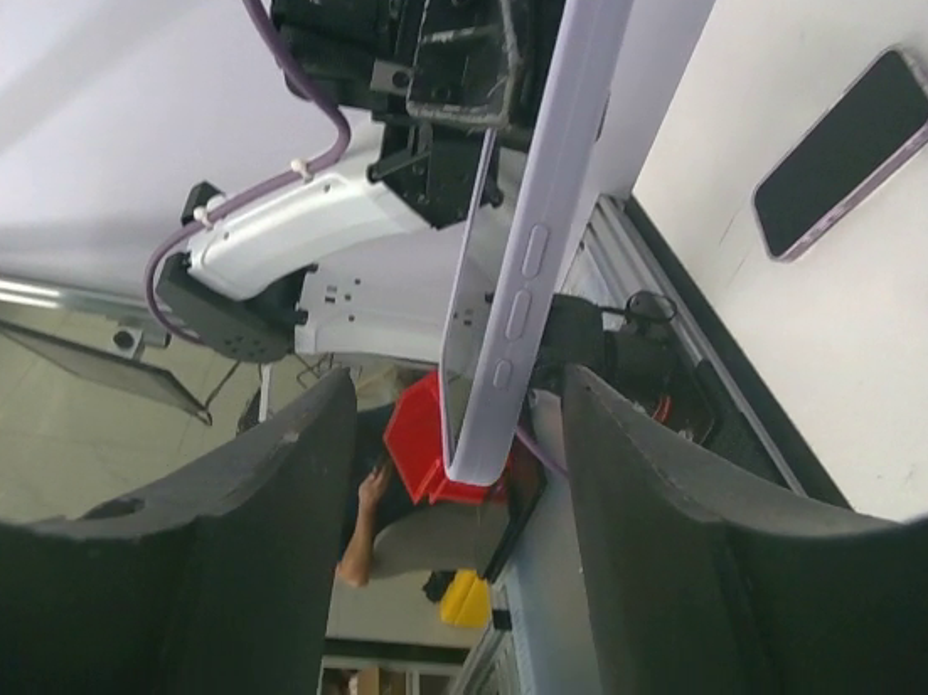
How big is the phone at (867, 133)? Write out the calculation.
Physical size ≈ 14.8 cm
Endpoints: (763, 238), (927, 75)
Size in pixels = sqrt((927 - 763)^2 + (238 - 75)^2) = 231 px
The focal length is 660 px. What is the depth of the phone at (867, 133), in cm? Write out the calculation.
Distance = focal length * physical size / size in pixels = 660 * 14.8 / 231 = 42.3 cm
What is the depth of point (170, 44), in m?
0.716
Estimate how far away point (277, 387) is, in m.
0.887
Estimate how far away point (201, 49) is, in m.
0.720
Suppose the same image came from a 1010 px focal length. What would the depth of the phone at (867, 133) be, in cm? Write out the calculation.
Distance = focal length * physical size / size in pixels = 1010 * 14.8 / 231 = 64.7 cm
